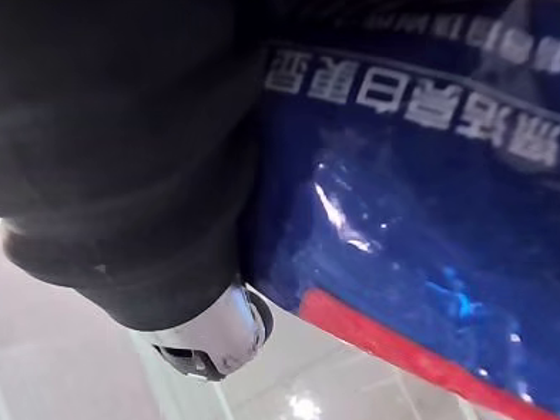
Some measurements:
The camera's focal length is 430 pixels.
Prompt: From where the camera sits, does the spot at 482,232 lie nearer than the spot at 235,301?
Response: yes

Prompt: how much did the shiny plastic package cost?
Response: can't tell from the photo

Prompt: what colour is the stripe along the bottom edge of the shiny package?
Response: red

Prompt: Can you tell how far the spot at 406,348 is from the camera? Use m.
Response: 0.062 metres

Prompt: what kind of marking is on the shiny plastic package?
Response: it has pale chinese characters printed on it, which appear upside down.

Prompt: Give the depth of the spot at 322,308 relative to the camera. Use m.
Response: 0.071 metres

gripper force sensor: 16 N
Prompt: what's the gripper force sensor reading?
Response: 16 N

